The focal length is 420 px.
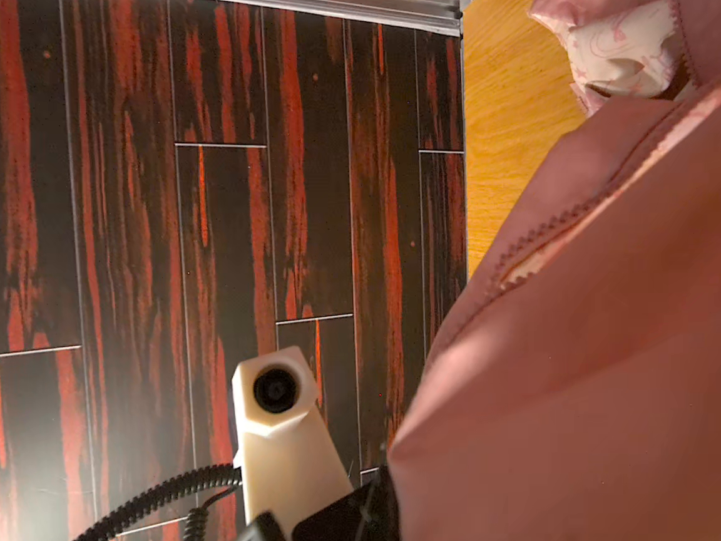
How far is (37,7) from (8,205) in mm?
214

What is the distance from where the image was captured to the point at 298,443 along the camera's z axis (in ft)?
0.661

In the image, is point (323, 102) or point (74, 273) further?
point (323, 102)

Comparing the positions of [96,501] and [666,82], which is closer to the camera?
[666,82]

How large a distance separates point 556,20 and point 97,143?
52.5cm

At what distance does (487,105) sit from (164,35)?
1.356ft

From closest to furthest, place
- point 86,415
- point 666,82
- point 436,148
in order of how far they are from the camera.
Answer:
point 666,82 < point 86,415 < point 436,148

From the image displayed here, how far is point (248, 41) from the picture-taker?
558 mm

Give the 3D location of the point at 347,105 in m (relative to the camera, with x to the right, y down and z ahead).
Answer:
(-0.016, -0.225, 0.599)

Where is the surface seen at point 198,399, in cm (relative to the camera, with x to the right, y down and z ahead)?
(-21.0, 15.7, 58.8)

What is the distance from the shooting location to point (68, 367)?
545mm

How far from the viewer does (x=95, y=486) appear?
56.6 cm

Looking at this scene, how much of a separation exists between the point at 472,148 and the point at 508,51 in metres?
0.126

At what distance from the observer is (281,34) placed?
568 mm

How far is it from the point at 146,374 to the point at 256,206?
242mm

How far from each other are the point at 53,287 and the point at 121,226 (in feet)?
0.319

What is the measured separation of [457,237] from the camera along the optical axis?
2.181 ft

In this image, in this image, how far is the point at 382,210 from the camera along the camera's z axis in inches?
24.74

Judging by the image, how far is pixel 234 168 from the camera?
22.42 inches

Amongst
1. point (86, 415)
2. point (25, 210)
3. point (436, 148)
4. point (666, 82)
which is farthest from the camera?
point (436, 148)

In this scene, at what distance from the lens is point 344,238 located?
2.027ft

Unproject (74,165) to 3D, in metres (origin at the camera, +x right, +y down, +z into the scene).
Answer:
(-0.334, -0.118, 0.525)

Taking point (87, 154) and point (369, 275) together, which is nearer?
point (87, 154)
